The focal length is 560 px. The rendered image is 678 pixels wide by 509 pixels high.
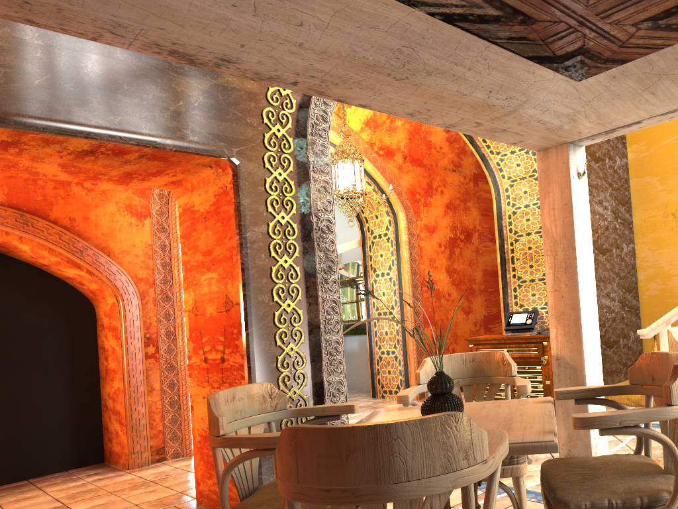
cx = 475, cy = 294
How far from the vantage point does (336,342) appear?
4.62 metres

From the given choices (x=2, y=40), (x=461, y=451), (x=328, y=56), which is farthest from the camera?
(x=2, y=40)

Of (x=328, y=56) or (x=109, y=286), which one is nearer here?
(x=328, y=56)

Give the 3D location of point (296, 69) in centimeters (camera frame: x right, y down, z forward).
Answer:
(-72, -89, 223)

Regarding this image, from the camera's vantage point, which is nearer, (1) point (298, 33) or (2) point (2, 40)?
(1) point (298, 33)

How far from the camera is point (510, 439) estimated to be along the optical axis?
2154 mm

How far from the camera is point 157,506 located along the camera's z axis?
4881mm

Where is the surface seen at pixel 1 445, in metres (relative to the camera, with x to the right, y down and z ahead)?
(-5.13, 1.63, 6.15)

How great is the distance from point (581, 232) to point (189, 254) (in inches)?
130

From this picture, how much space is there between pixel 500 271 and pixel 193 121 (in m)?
4.88

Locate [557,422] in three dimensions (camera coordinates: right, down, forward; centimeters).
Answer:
(56, 85, 374)

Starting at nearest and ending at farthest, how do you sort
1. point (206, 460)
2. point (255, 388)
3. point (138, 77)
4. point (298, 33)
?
point (298, 33), point (255, 388), point (138, 77), point (206, 460)

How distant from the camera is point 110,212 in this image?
20.9 feet

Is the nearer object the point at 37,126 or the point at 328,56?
the point at 328,56

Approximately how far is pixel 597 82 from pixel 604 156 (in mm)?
5785

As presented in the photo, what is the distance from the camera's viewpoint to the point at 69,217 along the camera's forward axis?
6078mm

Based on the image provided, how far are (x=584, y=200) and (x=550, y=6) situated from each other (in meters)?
1.74

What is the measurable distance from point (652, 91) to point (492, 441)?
2012mm

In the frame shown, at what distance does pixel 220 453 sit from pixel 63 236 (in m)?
4.96

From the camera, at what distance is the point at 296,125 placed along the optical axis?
4.59 metres

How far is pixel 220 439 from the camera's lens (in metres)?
2.44

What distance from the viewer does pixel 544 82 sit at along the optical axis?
110 inches

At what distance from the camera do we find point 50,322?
6.55 meters
